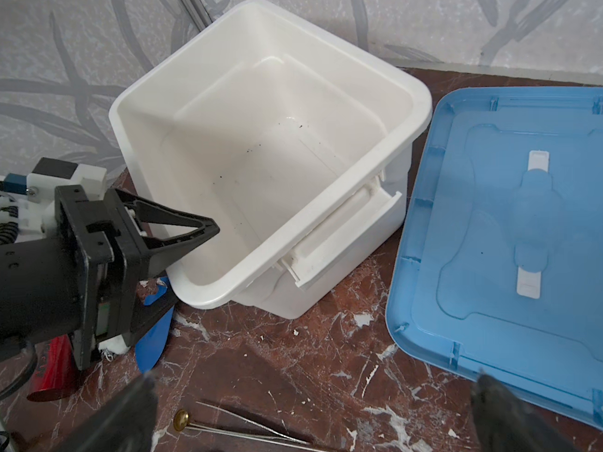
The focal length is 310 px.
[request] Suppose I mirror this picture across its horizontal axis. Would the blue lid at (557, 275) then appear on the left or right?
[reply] Right.
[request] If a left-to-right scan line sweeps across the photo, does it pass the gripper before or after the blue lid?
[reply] Before.
